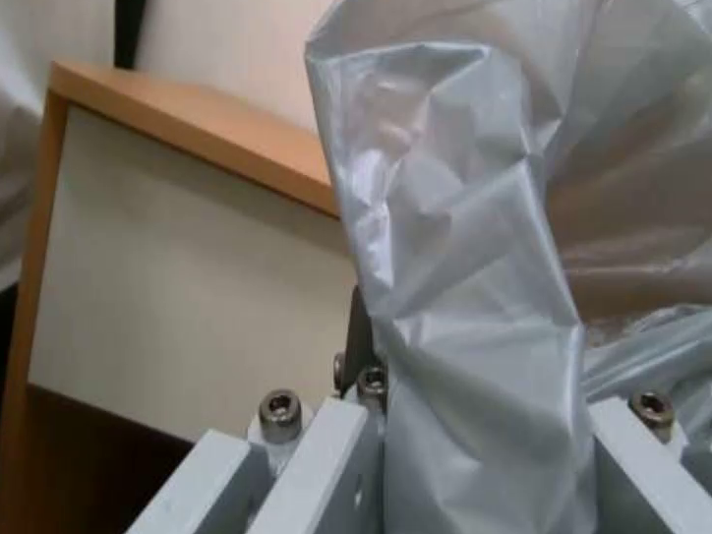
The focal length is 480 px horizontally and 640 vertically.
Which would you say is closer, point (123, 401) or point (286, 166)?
point (286, 166)

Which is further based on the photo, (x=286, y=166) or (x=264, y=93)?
(x=264, y=93)

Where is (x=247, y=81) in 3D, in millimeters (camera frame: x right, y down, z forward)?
(-135, -176, 616)

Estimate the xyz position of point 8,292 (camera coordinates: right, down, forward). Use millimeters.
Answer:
(-256, 14, 373)

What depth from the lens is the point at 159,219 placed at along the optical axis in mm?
318

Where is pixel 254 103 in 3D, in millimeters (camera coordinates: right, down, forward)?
(-127, -155, 619)

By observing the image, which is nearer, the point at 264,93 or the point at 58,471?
the point at 58,471

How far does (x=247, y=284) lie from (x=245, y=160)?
0.212 feet

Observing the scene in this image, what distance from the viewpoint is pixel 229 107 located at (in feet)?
1.556

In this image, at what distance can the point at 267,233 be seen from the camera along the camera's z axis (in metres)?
0.317

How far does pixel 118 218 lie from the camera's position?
0.319 m

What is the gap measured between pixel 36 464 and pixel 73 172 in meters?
0.182

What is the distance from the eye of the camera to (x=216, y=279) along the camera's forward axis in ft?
1.063

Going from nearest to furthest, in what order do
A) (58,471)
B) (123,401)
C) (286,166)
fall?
(286,166), (123,401), (58,471)

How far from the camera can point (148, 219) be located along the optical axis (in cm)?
31.8

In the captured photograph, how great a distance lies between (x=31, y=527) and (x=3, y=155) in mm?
221

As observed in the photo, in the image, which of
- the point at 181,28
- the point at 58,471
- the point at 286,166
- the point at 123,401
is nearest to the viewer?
the point at 286,166

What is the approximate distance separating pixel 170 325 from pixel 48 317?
8.0 cm

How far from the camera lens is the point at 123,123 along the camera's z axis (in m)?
0.300

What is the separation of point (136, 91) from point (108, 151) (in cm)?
3.3

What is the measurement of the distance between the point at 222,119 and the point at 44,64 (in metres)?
0.133

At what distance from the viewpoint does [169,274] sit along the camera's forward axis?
32.5cm

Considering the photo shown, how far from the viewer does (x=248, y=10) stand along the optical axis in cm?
60.2
